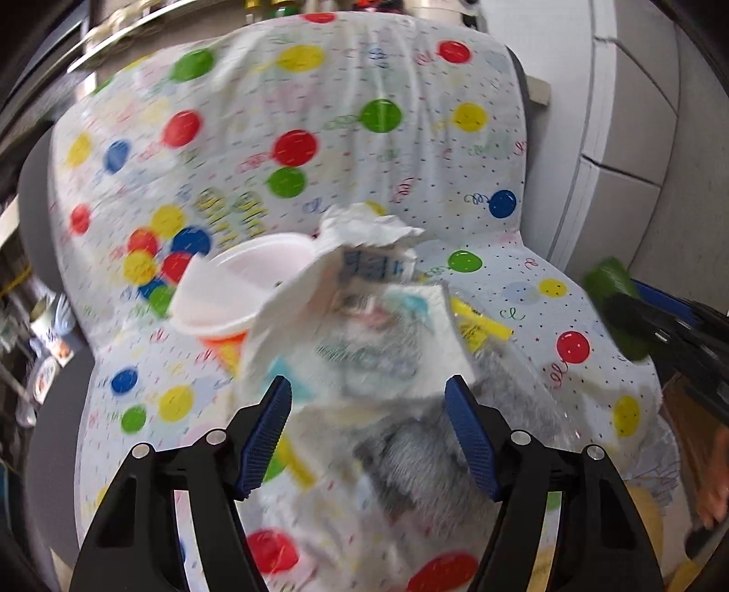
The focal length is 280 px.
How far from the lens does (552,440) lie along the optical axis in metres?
0.147

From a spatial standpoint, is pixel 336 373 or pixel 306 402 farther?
pixel 336 373

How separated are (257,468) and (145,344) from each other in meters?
0.326

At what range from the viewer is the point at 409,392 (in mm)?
173

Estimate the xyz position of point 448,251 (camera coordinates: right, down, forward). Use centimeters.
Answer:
(11.1, -8.3, 37.3)

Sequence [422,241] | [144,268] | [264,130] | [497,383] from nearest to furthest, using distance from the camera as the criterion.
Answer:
[497,383]
[264,130]
[144,268]
[422,241]

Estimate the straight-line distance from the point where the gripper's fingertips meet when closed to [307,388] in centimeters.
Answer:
3.7

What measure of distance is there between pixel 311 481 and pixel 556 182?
646 mm

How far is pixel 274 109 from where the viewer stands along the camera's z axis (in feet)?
0.733

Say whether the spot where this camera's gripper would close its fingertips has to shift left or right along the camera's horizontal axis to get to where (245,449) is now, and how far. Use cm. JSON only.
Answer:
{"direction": "left", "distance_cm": 3.5}

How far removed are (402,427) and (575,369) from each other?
0.647ft

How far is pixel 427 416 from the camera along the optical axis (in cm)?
17.6

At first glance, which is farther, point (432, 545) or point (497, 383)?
point (497, 383)

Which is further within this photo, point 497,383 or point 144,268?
point 144,268

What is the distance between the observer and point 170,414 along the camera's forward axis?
0.674ft

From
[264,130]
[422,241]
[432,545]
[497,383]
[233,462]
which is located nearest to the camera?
[233,462]

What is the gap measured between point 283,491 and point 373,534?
0.226 ft

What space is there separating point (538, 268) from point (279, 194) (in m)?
0.352

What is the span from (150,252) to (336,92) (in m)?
0.277

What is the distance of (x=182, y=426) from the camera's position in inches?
7.71

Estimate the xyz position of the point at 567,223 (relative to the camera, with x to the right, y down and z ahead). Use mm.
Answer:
(414, -182, 455)

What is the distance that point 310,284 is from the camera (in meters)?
0.190

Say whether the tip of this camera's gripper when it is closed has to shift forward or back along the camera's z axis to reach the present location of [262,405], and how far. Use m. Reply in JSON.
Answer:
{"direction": "back", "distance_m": 0.040}

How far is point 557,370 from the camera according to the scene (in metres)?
0.230

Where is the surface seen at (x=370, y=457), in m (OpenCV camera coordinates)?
(0.002, 0.097, 0.168)

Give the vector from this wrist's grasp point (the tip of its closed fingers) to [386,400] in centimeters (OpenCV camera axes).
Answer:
(1.2, 1.9, 3.5)

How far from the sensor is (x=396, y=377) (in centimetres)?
18.1
